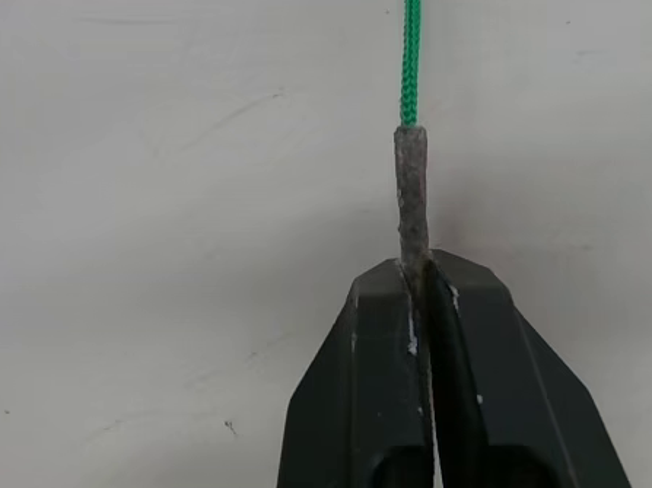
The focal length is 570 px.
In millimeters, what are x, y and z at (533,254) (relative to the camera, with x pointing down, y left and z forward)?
(2, -35, 95)

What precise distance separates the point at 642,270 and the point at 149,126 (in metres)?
0.090

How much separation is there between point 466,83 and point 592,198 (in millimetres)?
29

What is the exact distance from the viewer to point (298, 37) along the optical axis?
0.102 meters

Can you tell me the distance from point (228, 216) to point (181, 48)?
0.033 m

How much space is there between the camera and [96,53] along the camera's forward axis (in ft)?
0.352

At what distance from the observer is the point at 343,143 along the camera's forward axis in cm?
9.9

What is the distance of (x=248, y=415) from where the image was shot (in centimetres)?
9.9

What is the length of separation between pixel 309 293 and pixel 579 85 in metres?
0.059

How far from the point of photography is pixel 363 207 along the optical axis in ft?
0.320

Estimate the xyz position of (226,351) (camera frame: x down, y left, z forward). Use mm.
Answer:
(19, 17, 101)

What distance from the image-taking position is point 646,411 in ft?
0.299

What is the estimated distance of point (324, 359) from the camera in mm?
74

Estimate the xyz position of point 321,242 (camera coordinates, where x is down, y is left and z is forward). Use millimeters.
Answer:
(0, 1, 99)

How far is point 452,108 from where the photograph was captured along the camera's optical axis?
97mm

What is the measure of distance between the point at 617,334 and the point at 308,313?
5.2 cm

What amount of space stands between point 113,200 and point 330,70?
0.149 feet

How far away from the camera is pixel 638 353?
0.302 ft
